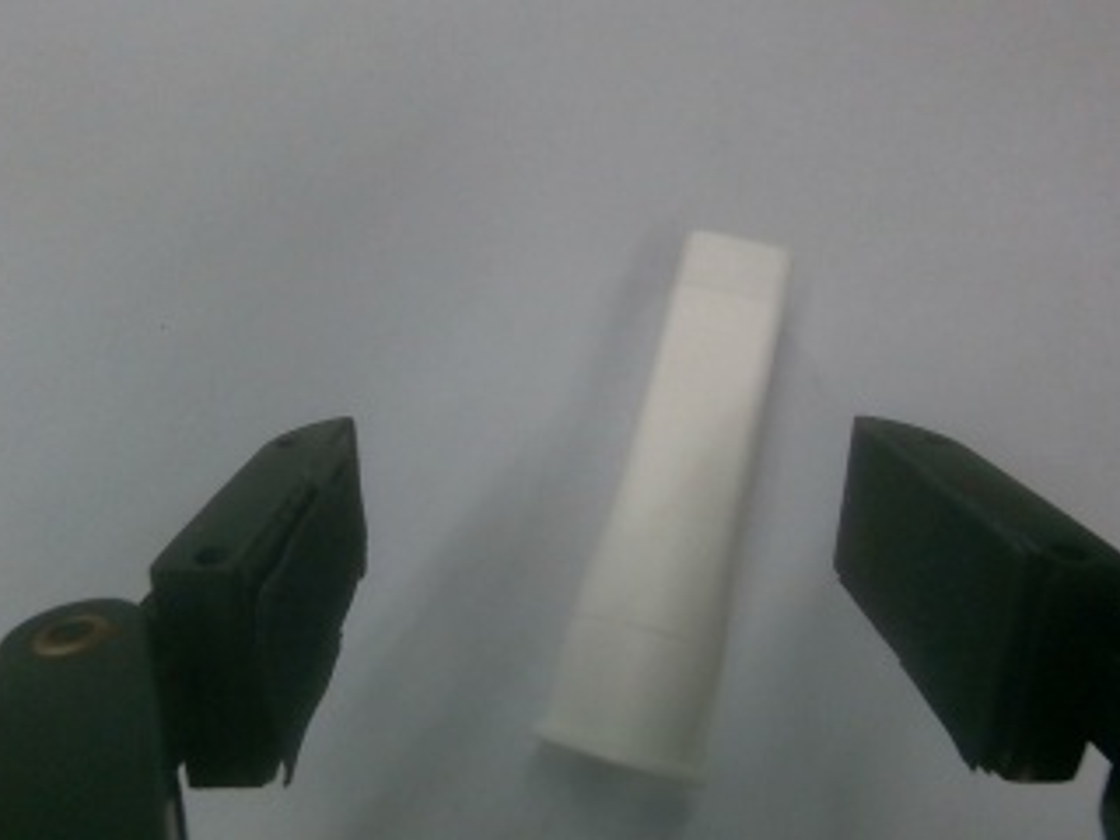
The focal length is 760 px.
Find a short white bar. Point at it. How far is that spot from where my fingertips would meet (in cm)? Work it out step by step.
Where the fingertips would meet: at (594, 471), depth: about 11.4 cm
Short white bar: at (680, 509), depth: about 11.7 cm
Ahead = object depth - fingertip depth = 11.7 - 11.4 = 0.3 cm
Right of the fingertips: about 1.4 cm
Down from the fingertips: about 0.6 cm
Total distance = sqrt(ahead^2 + right^2 + down^2) = sqrt(0.3^2 + 1.4^2 + 0.6^2) = 1.6 cm
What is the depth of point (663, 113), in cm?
16.9
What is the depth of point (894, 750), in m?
0.125
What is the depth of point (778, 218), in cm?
15.9
